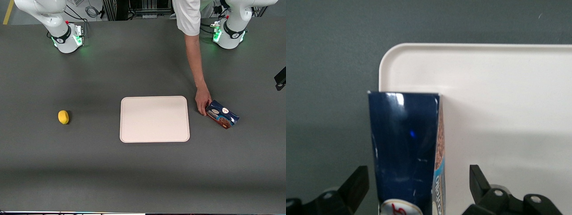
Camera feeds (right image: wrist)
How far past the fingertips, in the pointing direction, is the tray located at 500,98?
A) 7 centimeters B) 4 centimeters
B
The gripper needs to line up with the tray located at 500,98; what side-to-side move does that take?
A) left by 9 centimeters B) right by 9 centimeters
B
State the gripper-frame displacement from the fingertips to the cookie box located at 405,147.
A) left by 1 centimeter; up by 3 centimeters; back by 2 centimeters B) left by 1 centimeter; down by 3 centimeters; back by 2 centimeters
A
